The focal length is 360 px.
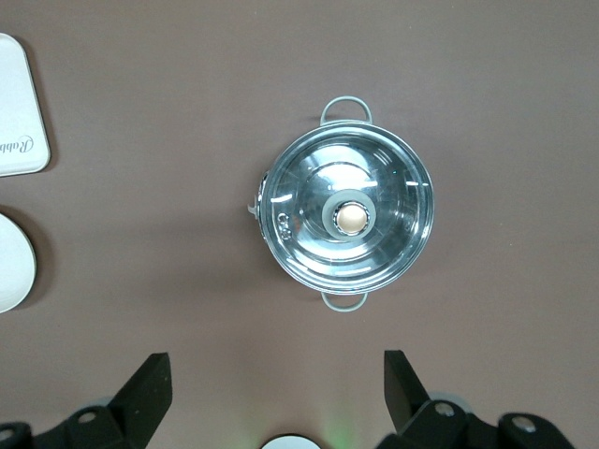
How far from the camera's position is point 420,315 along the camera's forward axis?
0.666 meters

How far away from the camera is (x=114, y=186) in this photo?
2.046 feet

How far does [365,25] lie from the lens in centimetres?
57.4

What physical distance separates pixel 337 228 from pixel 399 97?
0.909 ft

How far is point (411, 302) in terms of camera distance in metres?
0.662

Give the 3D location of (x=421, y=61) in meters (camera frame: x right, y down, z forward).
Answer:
(0.194, -0.268, 0.584)

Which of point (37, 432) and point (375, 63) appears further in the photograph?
point (37, 432)

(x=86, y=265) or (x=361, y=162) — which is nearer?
(x=361, y=162)

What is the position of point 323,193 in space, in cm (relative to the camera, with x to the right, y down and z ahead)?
(3.4, -5.3, 58.2)

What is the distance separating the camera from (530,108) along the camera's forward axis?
59.7 cm

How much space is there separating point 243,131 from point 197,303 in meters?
0.320

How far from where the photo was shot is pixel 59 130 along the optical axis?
606 mm

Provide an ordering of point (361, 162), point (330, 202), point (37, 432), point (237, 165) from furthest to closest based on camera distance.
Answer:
point (37, 432) → point (237, 165) → point (361, 162) → point (330, 202)

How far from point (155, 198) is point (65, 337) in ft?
1.067

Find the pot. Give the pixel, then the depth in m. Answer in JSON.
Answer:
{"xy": [346, 217], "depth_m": 0.457}

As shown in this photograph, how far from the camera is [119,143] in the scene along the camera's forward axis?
610 millimetres

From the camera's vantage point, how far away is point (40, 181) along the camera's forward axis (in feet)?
2.040

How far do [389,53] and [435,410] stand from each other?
591 millimetres
